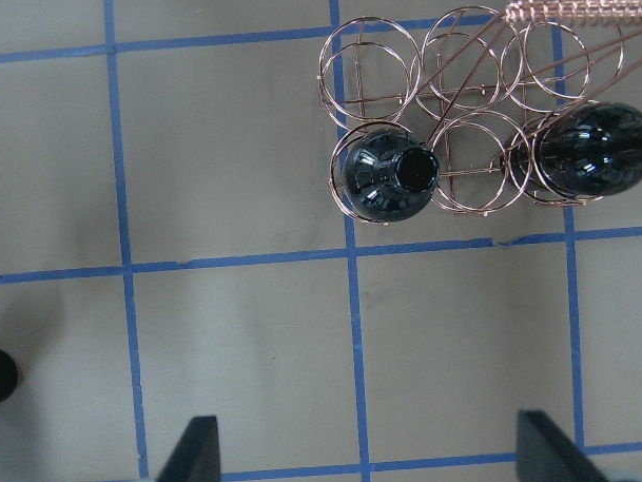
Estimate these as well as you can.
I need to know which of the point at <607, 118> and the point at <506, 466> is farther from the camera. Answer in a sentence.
That's the point at <506, 466>.
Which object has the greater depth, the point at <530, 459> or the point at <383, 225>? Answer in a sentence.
It's the point at <383, 225>.
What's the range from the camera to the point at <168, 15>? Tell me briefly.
Somewhere near 51.9 centimetres.
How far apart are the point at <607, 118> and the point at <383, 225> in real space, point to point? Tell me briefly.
About 23.6 centimetres.
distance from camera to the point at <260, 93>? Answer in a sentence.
The point at <260, 93> sits about 52.0 centimetres away.
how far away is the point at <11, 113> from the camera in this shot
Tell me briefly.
Looks like 52.7 centimetres.
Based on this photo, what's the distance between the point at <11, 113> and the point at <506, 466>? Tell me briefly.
About 65.9 centimetres, straight-line.
